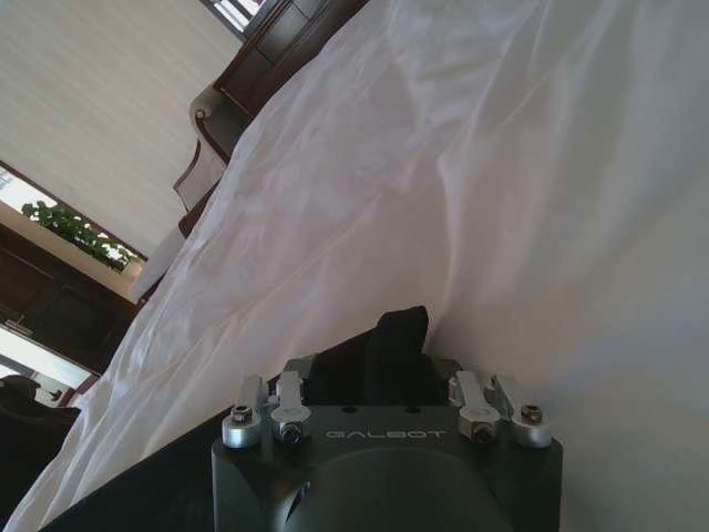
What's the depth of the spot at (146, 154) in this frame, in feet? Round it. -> 12
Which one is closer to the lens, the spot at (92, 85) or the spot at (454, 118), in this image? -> spot at (454, 118)
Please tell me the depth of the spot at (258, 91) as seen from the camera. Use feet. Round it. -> 10
